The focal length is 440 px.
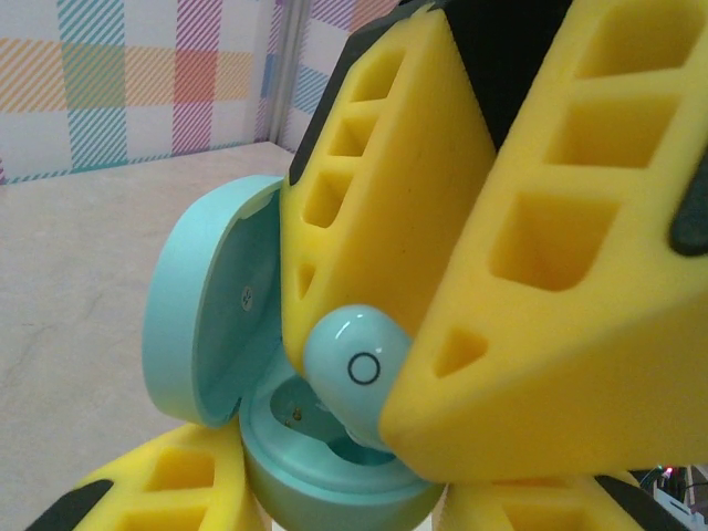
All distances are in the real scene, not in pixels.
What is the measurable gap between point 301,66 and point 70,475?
2.693 ft

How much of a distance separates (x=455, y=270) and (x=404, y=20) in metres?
0.052

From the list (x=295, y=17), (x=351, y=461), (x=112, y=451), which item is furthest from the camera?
(x=295, y=17)

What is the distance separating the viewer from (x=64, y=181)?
0.595 metres

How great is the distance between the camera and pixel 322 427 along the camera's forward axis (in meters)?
0.078

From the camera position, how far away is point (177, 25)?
2.214ft

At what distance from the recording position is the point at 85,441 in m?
0.317

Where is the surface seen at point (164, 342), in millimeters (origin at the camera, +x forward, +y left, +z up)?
(66, 28, -11)

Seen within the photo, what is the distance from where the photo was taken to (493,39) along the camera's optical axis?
0.077 meters

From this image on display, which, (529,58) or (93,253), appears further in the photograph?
(93,253)

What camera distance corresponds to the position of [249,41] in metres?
0.808

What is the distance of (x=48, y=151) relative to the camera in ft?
1.978

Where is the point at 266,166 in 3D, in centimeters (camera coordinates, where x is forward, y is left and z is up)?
(82.2, 15.5, 19.0)

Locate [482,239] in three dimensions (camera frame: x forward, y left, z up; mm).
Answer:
(47, -15, 3)

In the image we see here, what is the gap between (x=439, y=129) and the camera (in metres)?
0.071

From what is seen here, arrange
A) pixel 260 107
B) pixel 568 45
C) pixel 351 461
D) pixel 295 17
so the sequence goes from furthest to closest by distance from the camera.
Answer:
pixel 260 107 > pixel 295 17 > pixel 351 461 > pixel 568 45

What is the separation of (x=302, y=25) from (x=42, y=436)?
819mm

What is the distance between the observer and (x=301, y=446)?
74 millimetres

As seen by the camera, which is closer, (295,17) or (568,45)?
(568,45)

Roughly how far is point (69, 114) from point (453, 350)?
2.376 ft

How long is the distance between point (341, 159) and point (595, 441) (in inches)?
2.05

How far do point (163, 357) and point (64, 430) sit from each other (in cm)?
33.0

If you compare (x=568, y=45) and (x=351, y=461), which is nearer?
(x=568, y=45)
